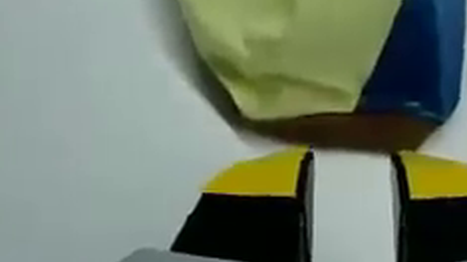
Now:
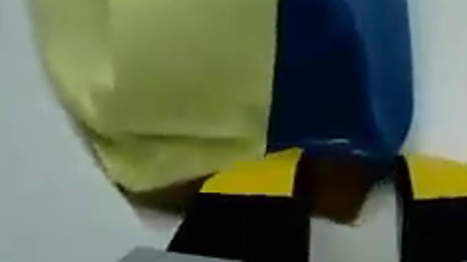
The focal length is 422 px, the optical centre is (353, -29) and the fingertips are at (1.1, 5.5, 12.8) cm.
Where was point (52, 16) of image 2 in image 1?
out of view
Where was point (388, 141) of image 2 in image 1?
[446, 110]
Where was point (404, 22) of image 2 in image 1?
[463, 34]
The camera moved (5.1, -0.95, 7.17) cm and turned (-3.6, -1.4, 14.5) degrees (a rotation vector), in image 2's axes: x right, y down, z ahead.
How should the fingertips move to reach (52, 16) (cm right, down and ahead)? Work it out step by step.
In image 1: out of view, so can't triangulate
Depth ≈ 14.7 cm
Right of the camera ≈ -13.0 cm
Down from the camera ≈ 2.0 cm
From the fingertips = (right, down, depth) - fingertips = (-13.0, 2.0, 14.7) - (1.1, 5.5, 12.8) = (-14.1, -3.5, 1.9) cm
If I closed now, would that point be between the fingertips? no
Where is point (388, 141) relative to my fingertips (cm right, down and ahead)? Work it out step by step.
In image 1: (446, 110)
Lens distortion: too large to triangulate
Depth ≈ 11.9 cm
Right of the camera ≈ 1.0 cm
Down from the camera ≈ 5.1 cm
From the fingertips = (right, down, depth) - fingertips = (1.0, 5.1, 11.9) - (1.1, 5.5, 12.8) = (-0.1, -0.4, -0.9) cm
If I closed now, would that point be between the fingertips? yes
